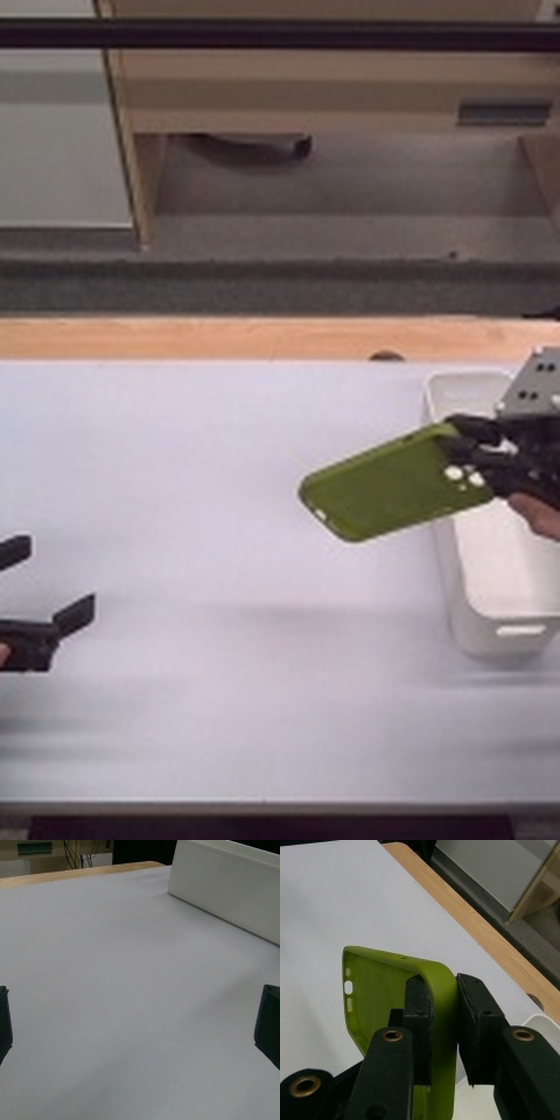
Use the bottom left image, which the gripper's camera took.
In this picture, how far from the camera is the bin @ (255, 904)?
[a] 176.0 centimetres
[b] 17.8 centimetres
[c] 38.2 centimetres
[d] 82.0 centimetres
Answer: [c]
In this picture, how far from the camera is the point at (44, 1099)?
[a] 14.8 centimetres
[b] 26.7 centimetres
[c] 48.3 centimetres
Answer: [a]
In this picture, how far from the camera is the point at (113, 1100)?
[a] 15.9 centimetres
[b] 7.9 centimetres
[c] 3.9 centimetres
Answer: [a]
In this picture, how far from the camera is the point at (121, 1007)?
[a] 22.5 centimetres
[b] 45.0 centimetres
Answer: [a]
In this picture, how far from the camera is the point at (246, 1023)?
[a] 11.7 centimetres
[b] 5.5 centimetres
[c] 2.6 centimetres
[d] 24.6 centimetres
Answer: [d]
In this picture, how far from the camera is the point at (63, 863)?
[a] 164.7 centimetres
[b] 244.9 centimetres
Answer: [a]
